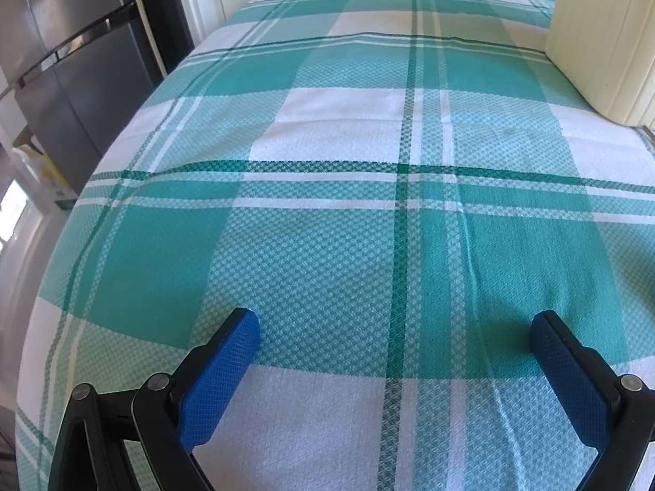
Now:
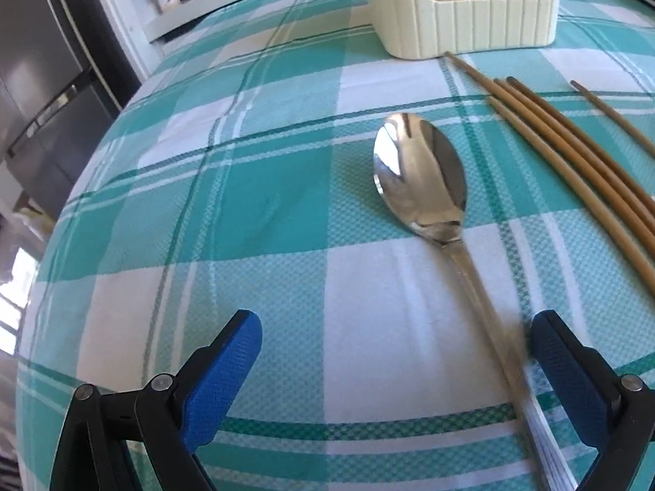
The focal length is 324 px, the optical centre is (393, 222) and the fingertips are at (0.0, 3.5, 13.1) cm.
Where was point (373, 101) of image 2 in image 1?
[611, 170]
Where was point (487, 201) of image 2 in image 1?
out of view
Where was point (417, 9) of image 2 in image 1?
[647, 79]
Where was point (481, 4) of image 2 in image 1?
out of view
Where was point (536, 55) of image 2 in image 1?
out of view
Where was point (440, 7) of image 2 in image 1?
out of view
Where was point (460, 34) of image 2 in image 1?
out of view
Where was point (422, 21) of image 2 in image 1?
[644, 91]
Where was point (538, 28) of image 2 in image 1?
out of view
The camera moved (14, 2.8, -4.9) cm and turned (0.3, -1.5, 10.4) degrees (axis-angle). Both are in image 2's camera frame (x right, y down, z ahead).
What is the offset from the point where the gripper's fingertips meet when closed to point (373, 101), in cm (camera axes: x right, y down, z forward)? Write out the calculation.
In image 1: (611, 170)
Lens distortion: too large to triangulate
Depth ≈ 20.7 cm
Right of the camera ≈ -1.4 cm
Down from the camera ≈ -8.2 cm
Offset = (right, down, depth) - fingertips = (-1.4, -8.2, 20.7) - (0.0, 3.5, 13.1) = (-1.4, -11.7, 7.6) cm
Is that point where the fingertips would close? no
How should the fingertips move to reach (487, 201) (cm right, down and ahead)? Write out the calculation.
In image 1: out of view, so can't triangulate
Depth ≈ 14.7 cm
Right of the camera = (x - centre x) × depth / focal length = (487 - 393) × 14.7 / 324 = 4.3 cm
Down from the camera = (y - centre y) × depth / focal length = (201 - 222) × 14.7 / 324 = -1.0 cm
Offset = (right, down, depth) - fingertips = (4.3, -1.0, 14.7) - (0.0, 3.5, 13.1) = (4.3, -4.5, 1.6) cm
Is that point where the fingertips would close? no
